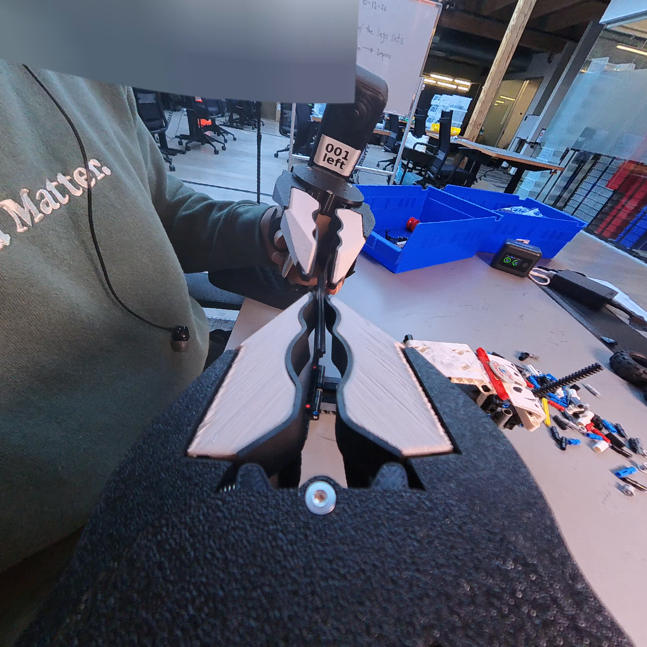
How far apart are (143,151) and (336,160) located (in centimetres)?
21.1

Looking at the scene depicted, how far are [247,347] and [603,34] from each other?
7194mm

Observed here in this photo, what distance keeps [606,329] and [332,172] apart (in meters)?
0.56

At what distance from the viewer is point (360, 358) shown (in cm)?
9.2

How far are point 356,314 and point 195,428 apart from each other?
0.07 m

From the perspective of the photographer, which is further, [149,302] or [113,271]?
[149,302]

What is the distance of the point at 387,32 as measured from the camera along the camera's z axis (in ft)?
6.11

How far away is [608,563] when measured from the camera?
205 millimetres

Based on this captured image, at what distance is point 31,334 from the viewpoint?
0.14 metres

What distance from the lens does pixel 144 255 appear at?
0.711ft

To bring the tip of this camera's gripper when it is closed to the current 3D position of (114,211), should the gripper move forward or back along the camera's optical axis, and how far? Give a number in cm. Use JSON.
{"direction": "forward", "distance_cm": 4.7}

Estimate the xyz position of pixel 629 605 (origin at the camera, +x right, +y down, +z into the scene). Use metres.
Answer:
(0.213, 0.196, 0.188)

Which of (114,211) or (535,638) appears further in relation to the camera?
(114,211)

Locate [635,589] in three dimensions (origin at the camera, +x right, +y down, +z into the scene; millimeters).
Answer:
(225, 192, 196)

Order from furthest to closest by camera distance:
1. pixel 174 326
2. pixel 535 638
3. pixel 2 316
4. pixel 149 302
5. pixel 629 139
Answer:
1. pixel 629 139
2. pixel 174 326
3. pixel 149 302
4. pixel 2 316
5. pixel 535 638

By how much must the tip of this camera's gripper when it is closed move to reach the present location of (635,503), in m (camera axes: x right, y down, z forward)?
(0.281, 0.177, 0.092)

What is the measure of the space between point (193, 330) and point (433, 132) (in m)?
5.52

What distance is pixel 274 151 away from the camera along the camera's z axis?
4.43 meters

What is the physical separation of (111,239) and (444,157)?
12.499 feet

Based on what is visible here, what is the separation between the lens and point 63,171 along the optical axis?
0.557ft

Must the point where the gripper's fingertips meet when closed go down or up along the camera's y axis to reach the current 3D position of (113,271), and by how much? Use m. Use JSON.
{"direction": "up", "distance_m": 0.022}

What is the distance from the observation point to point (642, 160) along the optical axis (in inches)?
134.95

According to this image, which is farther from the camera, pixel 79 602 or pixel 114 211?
pixel 114 211

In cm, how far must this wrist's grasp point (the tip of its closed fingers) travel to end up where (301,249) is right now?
5.0

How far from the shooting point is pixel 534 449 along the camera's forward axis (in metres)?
0.27

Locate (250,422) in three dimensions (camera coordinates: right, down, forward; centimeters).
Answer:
(-1.9, 2.6, 7.0)

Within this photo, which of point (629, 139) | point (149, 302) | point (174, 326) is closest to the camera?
point (149, 302)
